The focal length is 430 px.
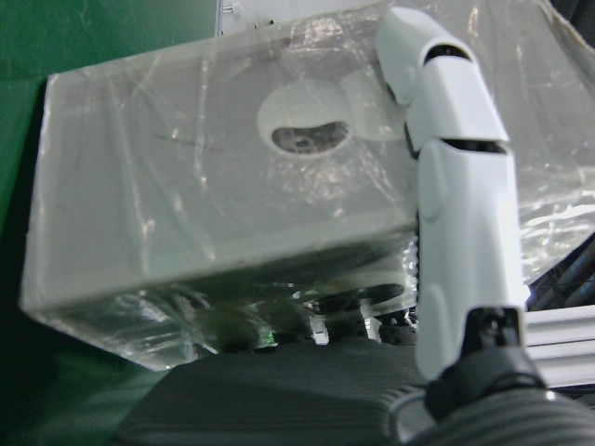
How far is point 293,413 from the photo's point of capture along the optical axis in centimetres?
7.6

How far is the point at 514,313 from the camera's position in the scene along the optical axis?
0.237 ft

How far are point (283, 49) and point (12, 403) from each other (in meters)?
0.115

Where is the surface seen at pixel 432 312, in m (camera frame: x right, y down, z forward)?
(0.024, 0.015, 0.077)

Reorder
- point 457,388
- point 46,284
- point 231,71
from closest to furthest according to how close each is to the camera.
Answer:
point 457,388, point 46,284, point 231,71

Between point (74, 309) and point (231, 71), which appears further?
point (231, 71)

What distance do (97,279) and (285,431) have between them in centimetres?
4.9

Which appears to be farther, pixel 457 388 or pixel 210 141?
pixel 210 141

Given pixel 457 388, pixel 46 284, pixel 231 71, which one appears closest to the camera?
pixel 457 388

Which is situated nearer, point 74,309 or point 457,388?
point 457,388

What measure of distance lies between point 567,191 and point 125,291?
98 mm

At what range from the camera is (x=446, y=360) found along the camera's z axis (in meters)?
0.073

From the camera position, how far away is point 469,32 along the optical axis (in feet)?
0.385

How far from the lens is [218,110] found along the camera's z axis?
109 mm

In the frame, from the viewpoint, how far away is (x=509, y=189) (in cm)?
8.0

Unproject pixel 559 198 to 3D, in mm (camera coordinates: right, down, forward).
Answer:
(58, -6, 96)

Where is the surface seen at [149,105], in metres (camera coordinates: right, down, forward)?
(-0.039, -0.031, 0.112)

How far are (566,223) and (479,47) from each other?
52mm

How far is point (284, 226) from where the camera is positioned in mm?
92

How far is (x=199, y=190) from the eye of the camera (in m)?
0.097

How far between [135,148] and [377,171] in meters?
0.058

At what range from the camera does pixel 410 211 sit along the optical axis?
9.2cm
